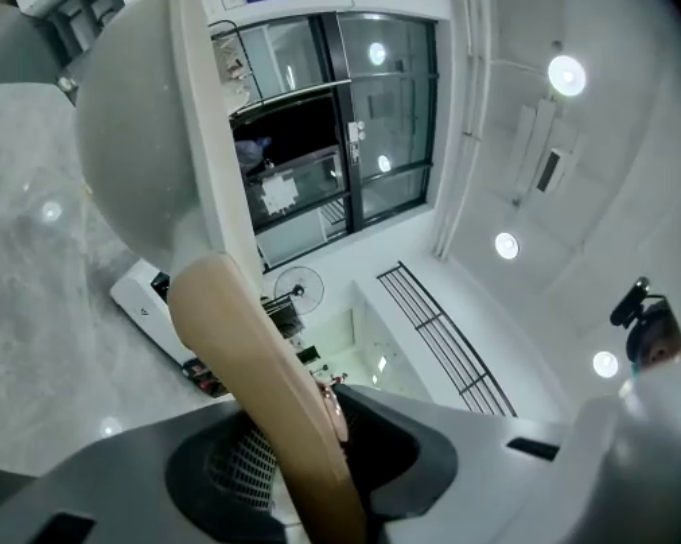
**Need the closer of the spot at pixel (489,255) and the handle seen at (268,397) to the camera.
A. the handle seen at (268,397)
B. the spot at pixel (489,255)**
A. the handle seen at (268,397)

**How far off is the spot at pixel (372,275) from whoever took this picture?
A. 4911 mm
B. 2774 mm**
A. 4911 mm

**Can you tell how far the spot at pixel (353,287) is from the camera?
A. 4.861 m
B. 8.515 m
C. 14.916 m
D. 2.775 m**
A. 4.861 m

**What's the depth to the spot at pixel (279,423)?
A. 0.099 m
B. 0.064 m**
B. 0.064 m

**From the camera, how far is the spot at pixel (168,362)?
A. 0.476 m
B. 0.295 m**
B. 0.295 m

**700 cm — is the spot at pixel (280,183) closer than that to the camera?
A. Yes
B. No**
A. Yes

